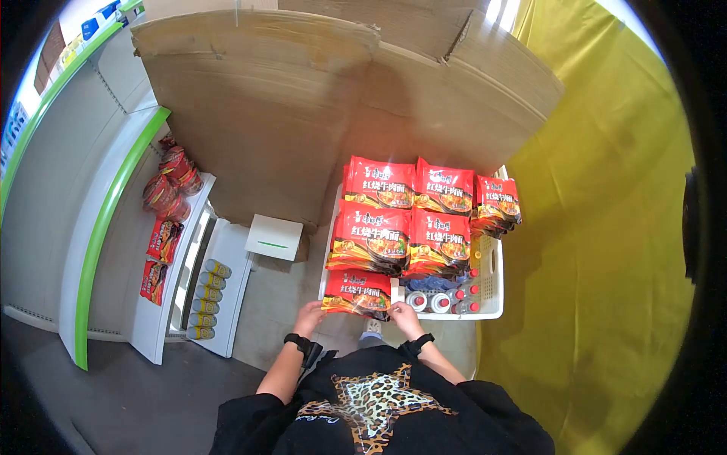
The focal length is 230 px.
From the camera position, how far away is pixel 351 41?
0.299 m

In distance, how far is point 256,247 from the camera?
1.157 m

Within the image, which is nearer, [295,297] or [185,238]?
[185,238]

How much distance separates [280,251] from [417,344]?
0.864 meters

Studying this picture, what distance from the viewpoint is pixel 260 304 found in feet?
4.114

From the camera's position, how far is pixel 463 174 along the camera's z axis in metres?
0.568

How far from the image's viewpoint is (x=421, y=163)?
580 millimetres

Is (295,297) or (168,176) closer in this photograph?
(168,176)

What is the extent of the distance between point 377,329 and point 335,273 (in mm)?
771

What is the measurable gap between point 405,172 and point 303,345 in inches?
19.05

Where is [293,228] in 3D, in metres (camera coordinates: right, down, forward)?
(-0.278, 0.018, 1.172)

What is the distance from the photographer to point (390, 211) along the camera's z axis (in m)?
0.534

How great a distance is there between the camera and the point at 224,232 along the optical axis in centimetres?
135.8

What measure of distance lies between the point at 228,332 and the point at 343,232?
1.092 meters

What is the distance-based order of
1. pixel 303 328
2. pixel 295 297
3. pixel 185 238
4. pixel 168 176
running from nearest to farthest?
pixel 303 328 < pixel 168 176 < pixel 185 238 < pixel 295 297

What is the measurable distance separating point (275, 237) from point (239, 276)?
14.53 inches

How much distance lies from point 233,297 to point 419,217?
116.9 cm

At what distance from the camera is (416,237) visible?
50.9 centimetres

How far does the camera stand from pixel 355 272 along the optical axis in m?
0.638

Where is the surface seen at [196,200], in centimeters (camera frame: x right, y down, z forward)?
(-61.6, -9.9, 80.2)

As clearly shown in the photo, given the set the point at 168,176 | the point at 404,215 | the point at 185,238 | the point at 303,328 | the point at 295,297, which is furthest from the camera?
the point at 295,297

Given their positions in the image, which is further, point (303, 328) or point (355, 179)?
point (355, 179)

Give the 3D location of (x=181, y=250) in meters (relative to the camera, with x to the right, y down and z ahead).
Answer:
(-0.648, 0.103, 0.736)
